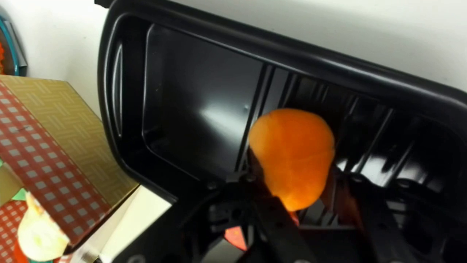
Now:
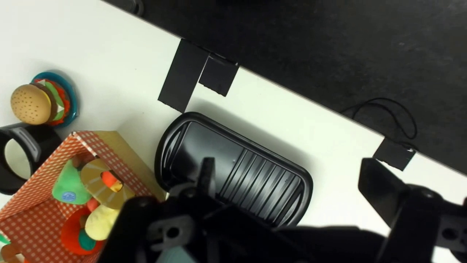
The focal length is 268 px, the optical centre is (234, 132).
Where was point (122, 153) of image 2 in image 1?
[52, 111]
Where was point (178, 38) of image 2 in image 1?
out of view
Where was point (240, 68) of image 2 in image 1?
out of view
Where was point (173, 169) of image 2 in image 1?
[149, 138]
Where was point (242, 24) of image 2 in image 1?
out of view
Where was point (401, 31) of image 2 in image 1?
out of view
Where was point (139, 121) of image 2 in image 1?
[85, 54]
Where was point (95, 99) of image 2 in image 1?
[32, 32]
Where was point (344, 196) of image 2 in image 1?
out of view
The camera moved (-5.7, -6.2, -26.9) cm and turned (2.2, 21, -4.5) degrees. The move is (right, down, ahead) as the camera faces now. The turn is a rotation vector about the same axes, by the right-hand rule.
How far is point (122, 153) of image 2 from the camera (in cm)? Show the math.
In image 1: (52, 111)
Lens distortion: small
Without the rotation = (52, 111) rotated by (-2.2, -21, 4.5) degrees = (-146, 89)
Disparity in x = -146 - 122 = -268 px
Pixels from centre = -146 - 234 = -380 px
Depth = (focal length * move right - pixels from centre * move ahead) / disparity = (268 * (-5.7) - (-380) * (-26.9)) / (-268) = (-1527.6 - 10222) / (-268) = -11749.6 / (-268) = 43.8 cm
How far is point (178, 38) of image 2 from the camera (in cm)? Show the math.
In image 1: out of view, so can't triangulate
Estimated depth ≈ 41.0 cm
